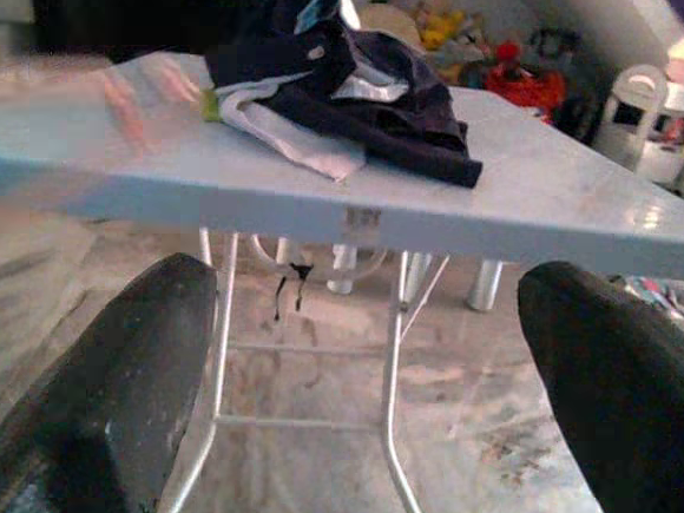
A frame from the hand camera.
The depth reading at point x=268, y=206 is 14.7 in.
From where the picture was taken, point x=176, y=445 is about 3.1 in away.
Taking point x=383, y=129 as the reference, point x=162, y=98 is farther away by 4.4 in.
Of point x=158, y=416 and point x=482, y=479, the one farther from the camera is point x=482, y=479.
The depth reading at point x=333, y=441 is 42.1 in.
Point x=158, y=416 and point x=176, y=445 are 0.5 in apart.
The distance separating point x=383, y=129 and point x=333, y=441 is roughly 31.9 in.
